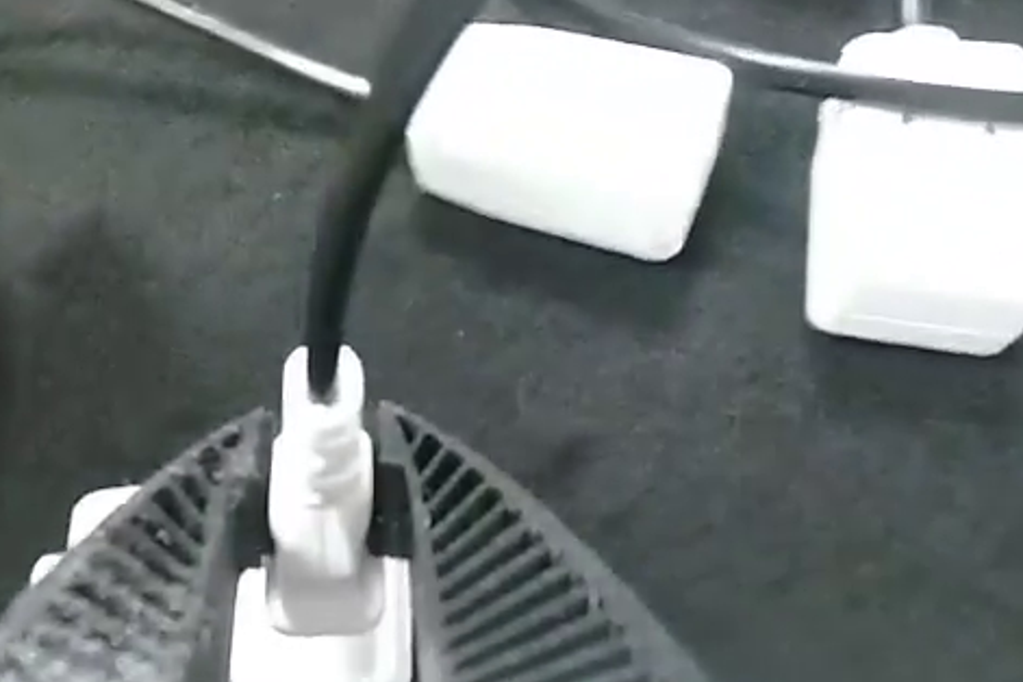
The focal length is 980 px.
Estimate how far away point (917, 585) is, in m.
0.139
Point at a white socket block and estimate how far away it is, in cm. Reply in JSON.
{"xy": [574, 135], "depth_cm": 16.1}
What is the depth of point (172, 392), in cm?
17.3
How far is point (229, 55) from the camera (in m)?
0.208
